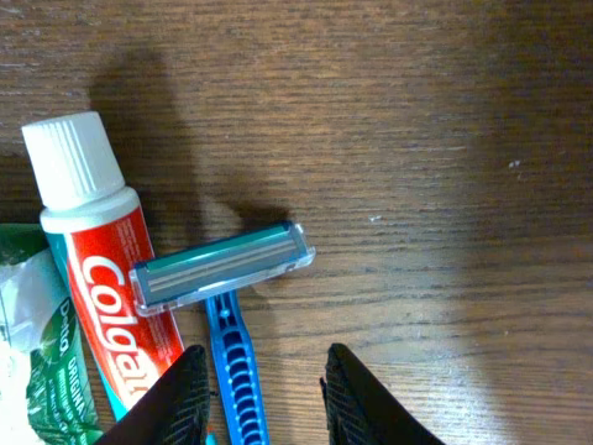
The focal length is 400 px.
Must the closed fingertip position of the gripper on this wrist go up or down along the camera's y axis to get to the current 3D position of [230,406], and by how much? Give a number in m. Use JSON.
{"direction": "down", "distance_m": 0.019}

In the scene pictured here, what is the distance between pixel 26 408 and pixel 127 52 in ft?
0.297

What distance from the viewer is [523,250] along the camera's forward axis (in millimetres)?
110

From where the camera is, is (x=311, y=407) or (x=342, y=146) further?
(x=311, y=407)

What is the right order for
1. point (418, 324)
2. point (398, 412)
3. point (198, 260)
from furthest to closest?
1. point (418, 324)
2. point (198, 260)
3. point (398, 412)

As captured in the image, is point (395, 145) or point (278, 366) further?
point (278, 366)

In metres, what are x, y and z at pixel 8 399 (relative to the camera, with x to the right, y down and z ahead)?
(-0.070, 0.043, 0.092)

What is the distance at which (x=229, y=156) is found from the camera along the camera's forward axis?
10.1 cm

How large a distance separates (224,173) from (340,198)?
3.1cm

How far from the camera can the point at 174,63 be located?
0.306 feet

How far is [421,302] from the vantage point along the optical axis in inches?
4.53

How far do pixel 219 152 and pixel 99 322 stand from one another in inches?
1.94

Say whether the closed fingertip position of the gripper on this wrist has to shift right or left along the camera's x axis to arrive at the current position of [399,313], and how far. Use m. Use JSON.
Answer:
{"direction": "right", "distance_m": 0.036}

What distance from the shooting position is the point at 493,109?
98mm

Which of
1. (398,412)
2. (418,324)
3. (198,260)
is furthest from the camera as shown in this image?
(418,324)

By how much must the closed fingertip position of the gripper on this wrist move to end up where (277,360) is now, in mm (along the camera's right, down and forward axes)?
(1, 8, 26)

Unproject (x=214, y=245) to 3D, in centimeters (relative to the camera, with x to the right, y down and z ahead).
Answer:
(-1.9, 0.5, 9.3)

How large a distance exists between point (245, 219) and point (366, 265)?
35 mm

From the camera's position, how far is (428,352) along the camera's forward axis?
0.121m

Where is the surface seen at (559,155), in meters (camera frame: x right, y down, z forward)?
(0.064, -0.016, 0.102)

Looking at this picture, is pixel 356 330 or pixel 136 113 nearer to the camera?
pixel 136 113

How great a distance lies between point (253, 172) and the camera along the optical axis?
0.102m

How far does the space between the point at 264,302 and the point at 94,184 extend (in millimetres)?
56

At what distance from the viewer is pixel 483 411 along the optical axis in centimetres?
12.8

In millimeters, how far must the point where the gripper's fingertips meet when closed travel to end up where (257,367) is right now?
29

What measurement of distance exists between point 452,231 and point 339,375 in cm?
5.1

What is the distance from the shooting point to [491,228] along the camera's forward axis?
0.108m
